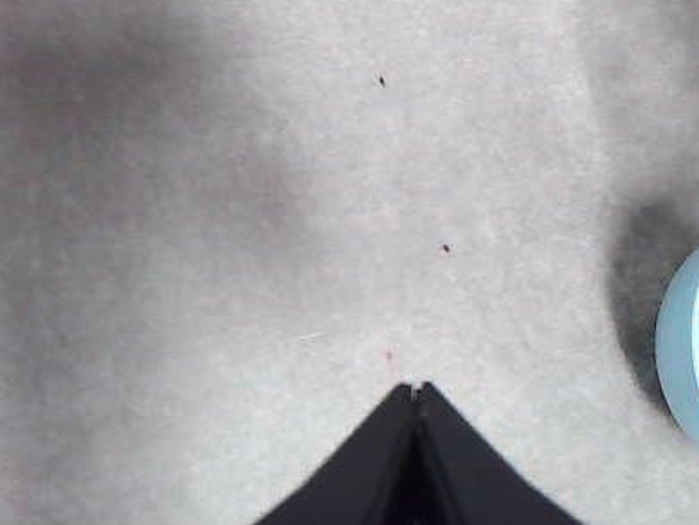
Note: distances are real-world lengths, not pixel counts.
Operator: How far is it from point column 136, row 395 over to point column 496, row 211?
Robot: My estimate is 0.155 meters.
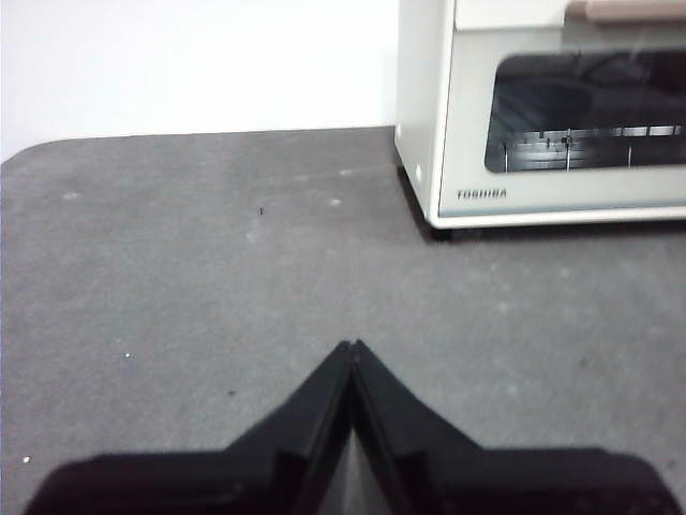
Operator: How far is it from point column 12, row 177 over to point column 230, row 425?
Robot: My estimate is 0.484 meters.
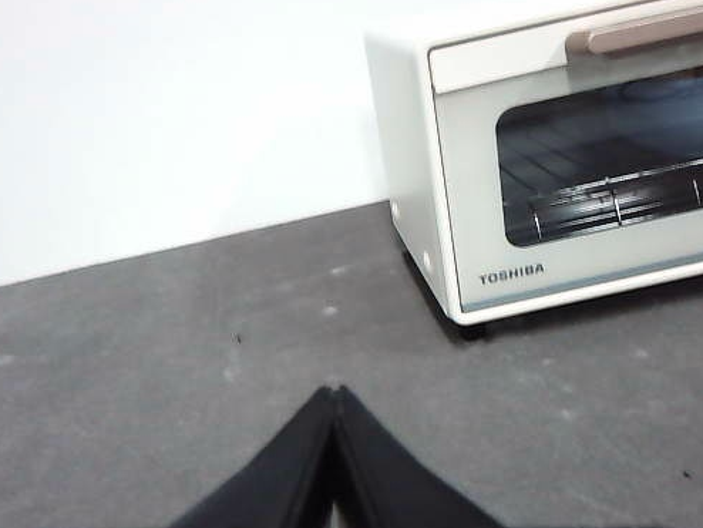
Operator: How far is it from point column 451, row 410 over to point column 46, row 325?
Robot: My estimate is 0.406 meters.
